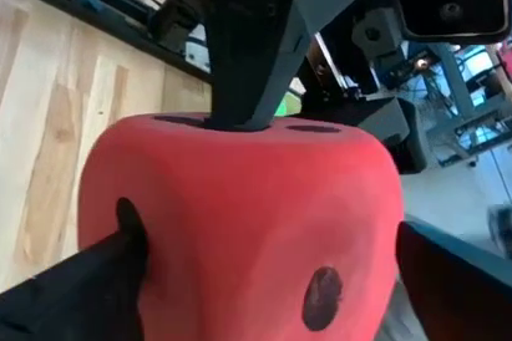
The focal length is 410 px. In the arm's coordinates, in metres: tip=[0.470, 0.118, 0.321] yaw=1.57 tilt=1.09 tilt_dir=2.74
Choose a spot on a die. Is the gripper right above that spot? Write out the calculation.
Die: at (244, 242)
Spot straight below the gripper: (281, 246)
Error right in the picture ≈ -0.021 m
Error up in the picture ≈ -0.009 m
Picture right, in the arm's axes = (cos(yaw), sin(yaw)) = (cos(1.57), sin(1.57)) = (0.001, 1.000)
Picture up, in the arm's axes = (-sin(yaw), cos(yaw)) = (-1.000, 0.001)
Move = error right · picture right + error up · picture up = -0.021 · (0.001, 1.000) + (-0.009) · (-1.000, 0.001) = (0.009, -0.021) m
Goal = tip + move = (0.470, 0.118) + (0.009, -0.021) = (0.479, 0.097) m
Length of the move = √(0.009² + (-0.021)²) = 0.023 m
Lined up (within 0.02 m)? 0.023 ≥ 0.02, so no
